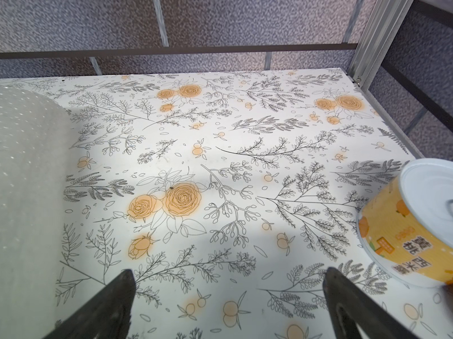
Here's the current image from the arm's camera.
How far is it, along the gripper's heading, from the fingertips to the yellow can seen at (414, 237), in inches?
1.4

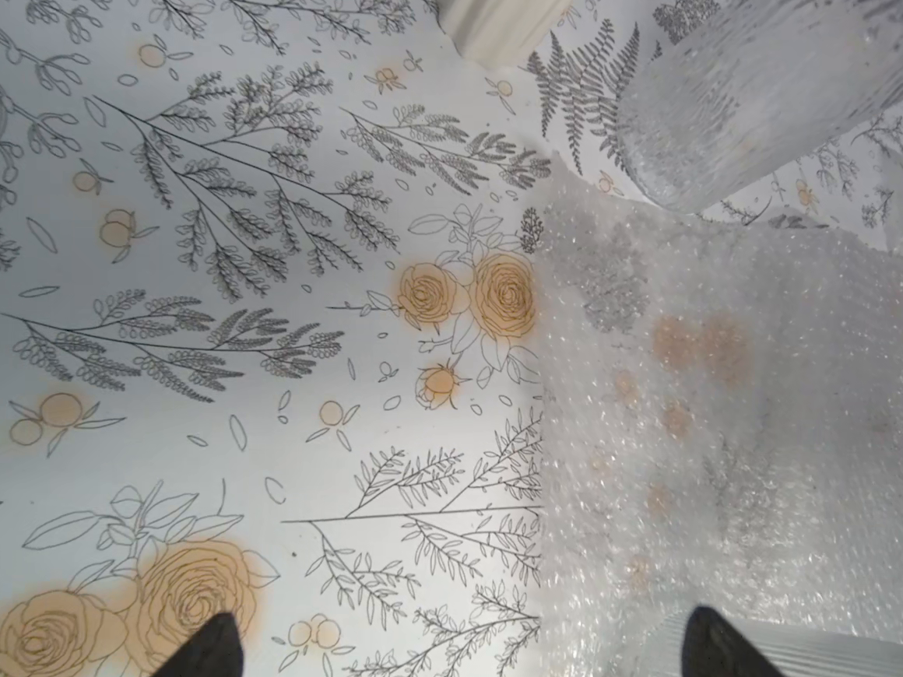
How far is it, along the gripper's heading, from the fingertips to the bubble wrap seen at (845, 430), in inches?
8.3

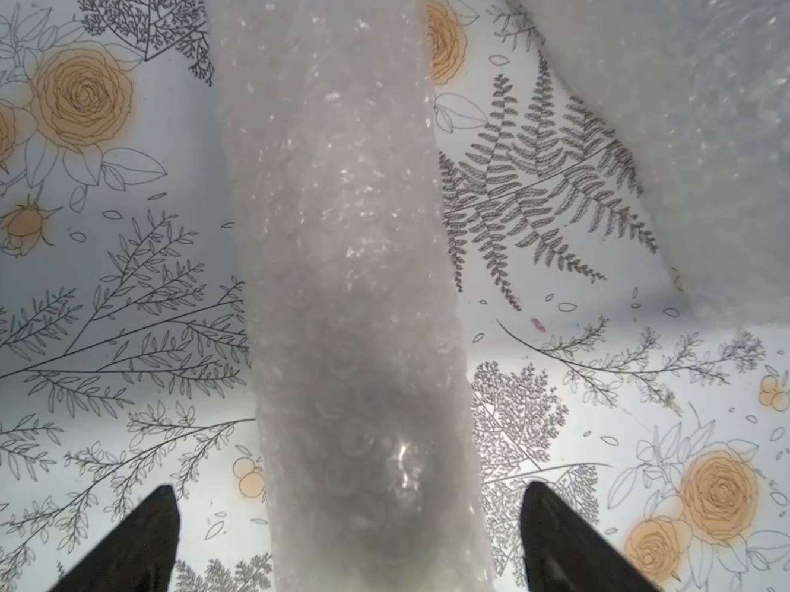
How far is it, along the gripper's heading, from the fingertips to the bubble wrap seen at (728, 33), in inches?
3.0

